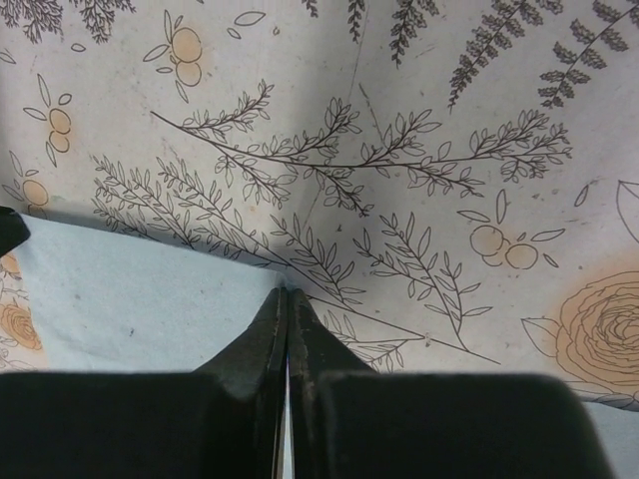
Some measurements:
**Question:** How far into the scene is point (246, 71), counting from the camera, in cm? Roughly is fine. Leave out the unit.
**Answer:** 13

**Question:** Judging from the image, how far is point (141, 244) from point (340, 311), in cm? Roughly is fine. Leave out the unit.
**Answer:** 8

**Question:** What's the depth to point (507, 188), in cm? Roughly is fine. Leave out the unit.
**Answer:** 12

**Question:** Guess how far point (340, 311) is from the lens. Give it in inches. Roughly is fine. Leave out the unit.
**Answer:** 6

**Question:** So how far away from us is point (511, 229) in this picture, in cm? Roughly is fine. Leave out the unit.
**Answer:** 12

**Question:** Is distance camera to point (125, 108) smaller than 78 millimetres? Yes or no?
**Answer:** no

